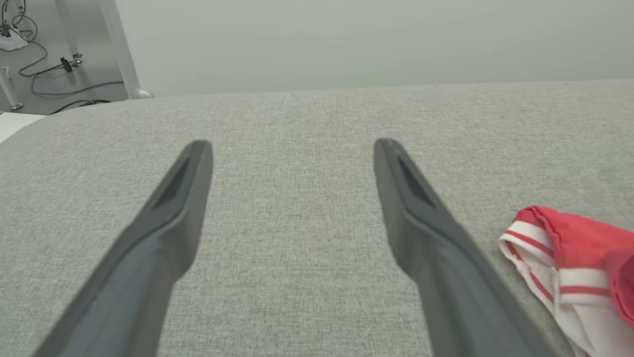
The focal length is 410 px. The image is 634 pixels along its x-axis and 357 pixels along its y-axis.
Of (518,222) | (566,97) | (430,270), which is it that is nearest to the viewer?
(430,270)

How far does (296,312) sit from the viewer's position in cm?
22.9

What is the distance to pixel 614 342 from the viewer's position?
208 millimetres

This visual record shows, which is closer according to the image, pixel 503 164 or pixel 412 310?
pixel 412 310

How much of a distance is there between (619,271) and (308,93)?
0.316m

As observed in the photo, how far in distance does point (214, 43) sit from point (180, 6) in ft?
0.263

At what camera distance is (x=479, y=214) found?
0.276 meters

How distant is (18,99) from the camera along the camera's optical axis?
125.7cm

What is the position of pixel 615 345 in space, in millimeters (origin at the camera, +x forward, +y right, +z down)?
(208, 138, 77)

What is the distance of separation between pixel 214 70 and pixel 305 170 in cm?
43.8

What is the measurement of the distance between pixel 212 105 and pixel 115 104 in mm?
129

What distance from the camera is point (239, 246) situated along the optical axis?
0.262m

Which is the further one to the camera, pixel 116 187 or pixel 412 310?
pixel 116 187

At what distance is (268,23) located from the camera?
61.9cm

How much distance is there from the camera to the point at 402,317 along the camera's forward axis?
0.226 metres

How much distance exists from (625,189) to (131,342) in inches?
12.86

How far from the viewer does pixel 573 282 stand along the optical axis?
0.214 metres

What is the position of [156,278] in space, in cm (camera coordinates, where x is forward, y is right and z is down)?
(7.2, -2.8, 1.7)

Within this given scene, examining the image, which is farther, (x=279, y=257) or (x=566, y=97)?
(x=566, y=97)

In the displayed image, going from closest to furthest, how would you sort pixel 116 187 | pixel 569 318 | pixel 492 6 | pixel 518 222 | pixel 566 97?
pixel 569 318, pixel 518 222, pixel 116 187, pixel 566 97, pixel 492 6

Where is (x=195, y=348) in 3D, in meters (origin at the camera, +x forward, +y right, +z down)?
(0.215, -0.062, 0.086)

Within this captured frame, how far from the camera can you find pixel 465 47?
631 mm

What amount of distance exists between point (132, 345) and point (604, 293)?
0.220 meters
